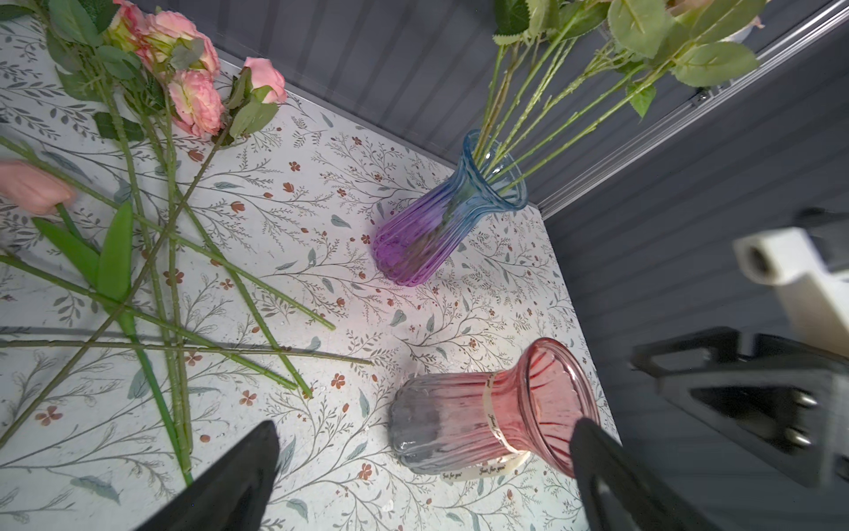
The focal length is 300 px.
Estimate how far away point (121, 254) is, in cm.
26.3
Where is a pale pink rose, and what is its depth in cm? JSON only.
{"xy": [266, 76], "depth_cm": 42.3}
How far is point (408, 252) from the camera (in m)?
0.409
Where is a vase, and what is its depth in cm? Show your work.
Position in the image: (420, 236)
Edge pixels: (393, 281), (509, 155)
Size in pixels = sqrt((509 - 393)**2 + (281 - 155)**2) = 171 px
Real size ~ 22.3 cm
Distance from the camera = focal length * real size / size in pixels = 300 * 22.3 / 171 = 39.1 cm
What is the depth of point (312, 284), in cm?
38.2
